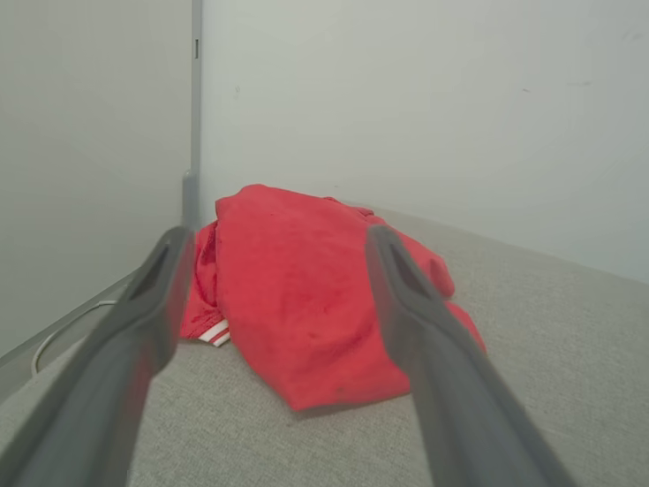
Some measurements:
- How much deeper does the spot at pixel (516, 326) sit in the image than the spot at pixel (480, 377)? (in cm)
= 30.2
- Which sits in front relative to the camera, the spot at pixel (579, 399) or the spot at pixel (65, 77)?
= spot at pixel (579, 399)
- How far back from the lens is the spot at pixel (344, 475)? (in cm)
= 25.4
- Estimate depth: the spot at pixel (467, 68). (in cm)
= 66.3
- what depth is the spot at pixel (333, 453) at
(in cm)
= 26.3
- Measure the spot at pixel (467, 68) to the spot at pixel (333, 453), straight line. (in cm)
= 60.2
- how far is it the spot at pixel (516, 326) to the spot at pixel (65, 77)
(in cm)
= 68.3
